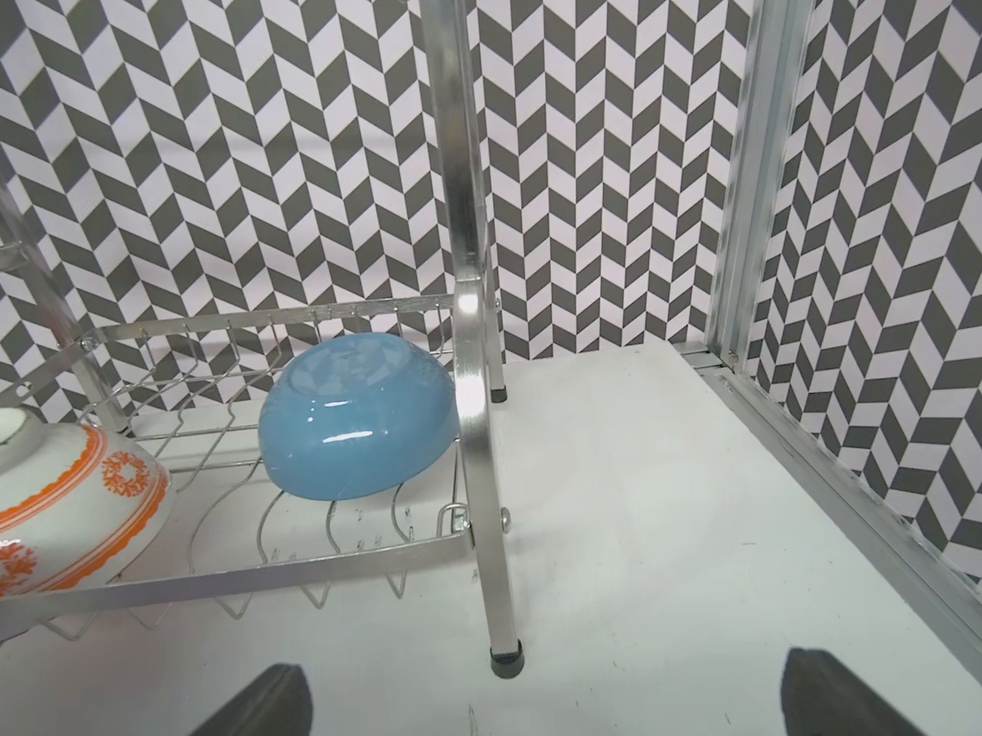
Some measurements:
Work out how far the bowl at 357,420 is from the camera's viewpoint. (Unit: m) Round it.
0.24 m
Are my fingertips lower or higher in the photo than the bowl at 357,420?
lower
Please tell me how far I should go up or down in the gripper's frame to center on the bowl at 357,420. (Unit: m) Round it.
0.03 m down
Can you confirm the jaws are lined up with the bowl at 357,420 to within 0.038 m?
no
